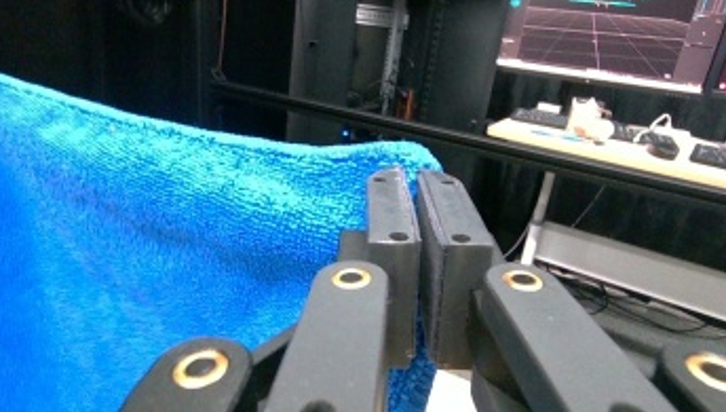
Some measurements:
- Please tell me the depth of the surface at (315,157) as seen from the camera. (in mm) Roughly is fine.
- 141 mm.
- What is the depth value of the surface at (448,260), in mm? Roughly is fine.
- 78 mm.
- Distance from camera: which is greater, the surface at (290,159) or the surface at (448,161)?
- The surface at (448,161).
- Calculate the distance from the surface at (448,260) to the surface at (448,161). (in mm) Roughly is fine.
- 1623 mm.
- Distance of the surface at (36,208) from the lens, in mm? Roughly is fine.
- 211 mm.
